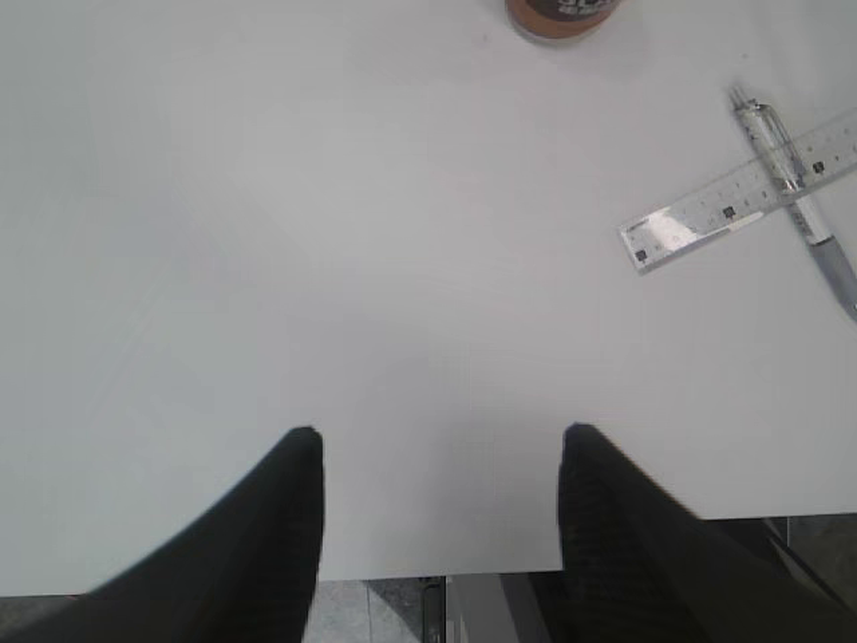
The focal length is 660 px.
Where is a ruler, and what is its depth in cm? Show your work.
Location: (737, 200)
Edges: (736, 169), (760, 217)
Size in pixels = √((760 - 736)² + (217 - 169)²) = 54 px
Physical size ≈ 2.8 cm
Distance = focal length · physical size / size in pixels = 660 · 2.8 / 54 = 34.2 cm
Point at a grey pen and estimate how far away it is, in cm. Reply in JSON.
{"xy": [763, 126], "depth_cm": 34.6}
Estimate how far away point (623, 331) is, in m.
0.358
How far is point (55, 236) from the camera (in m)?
0.345
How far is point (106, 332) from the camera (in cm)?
34.9
